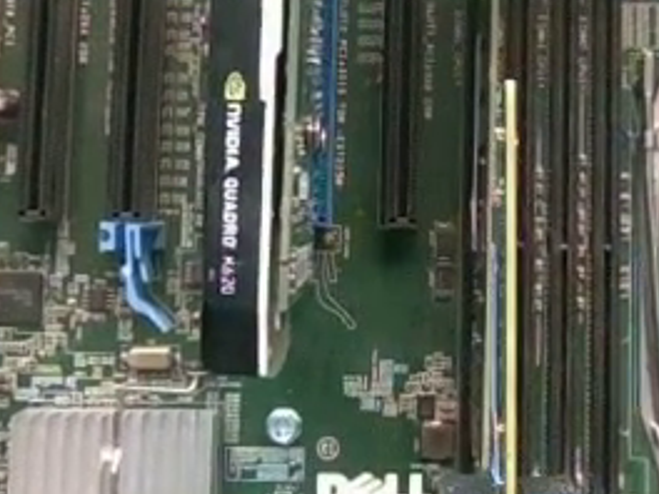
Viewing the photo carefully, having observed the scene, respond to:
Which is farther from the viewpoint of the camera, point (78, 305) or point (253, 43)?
point (78, 305)

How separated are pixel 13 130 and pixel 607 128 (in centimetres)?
13.9

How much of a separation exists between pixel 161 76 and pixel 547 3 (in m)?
0.09

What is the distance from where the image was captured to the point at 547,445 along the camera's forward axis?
9.10 inches

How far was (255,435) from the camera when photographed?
236mm

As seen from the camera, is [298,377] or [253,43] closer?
[253,43]

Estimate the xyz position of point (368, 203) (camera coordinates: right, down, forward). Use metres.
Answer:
(0.009, -0.010, 0.234)

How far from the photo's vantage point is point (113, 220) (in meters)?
0.23

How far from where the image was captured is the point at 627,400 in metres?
0.23

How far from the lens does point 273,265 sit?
16.5cm

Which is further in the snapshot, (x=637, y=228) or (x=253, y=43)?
(x=637, y=228)

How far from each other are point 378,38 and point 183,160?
2.11 inches

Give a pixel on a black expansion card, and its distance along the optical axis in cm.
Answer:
(243, 130), 16.5 cm

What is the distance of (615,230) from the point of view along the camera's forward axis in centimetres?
22.9

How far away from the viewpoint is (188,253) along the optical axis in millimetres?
235

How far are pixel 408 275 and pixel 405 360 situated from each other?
0.065 ft

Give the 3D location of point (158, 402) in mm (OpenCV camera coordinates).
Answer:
(-38, 35, 235)

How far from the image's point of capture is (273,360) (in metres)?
0.17
